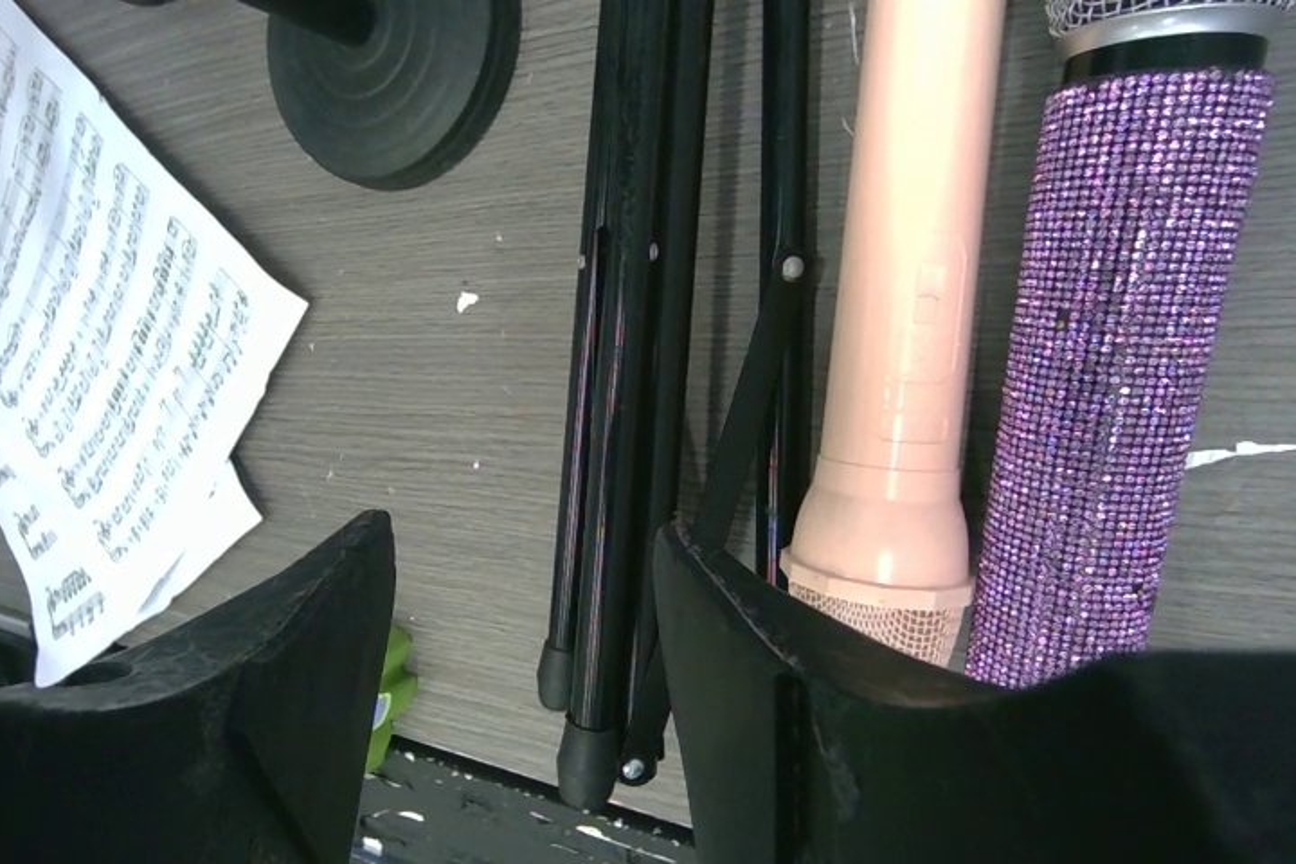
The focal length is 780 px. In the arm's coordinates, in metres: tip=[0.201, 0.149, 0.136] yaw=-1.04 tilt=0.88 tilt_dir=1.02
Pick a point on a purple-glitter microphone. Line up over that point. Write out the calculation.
Purple-glitter microphone: pixel (1160, 103)
Spot straight below the gripper: (673, 473)
Offset right in the image ≈ 0.103 m
Offset up in the image ≈ 0.085 m
Image right, in the arm's axes = (cos(yaw), sin(yaw)) = (cos(-1.04), sin(-1.04)) = (0.506, -0.862)
Image up, in the arm's axes = (-sin(yaw), cos(yaw)) = (0.862, 0.506)
Move = offset right × image right + offset up × image up = 0.103 × (0.506, -0.862) + 0.085 × (0.862, 0.506) = (0.125, -0.046) m
Goal = tip + move = (0.201, 0.149) + (0.125, -0.046) = (0.326, 0.103) m
Distance to move = √(0.125² + (-0.046)²) = 0.133 m
Already lined up (within 0.02 m)? 0.133 ≥ 0.02, so no
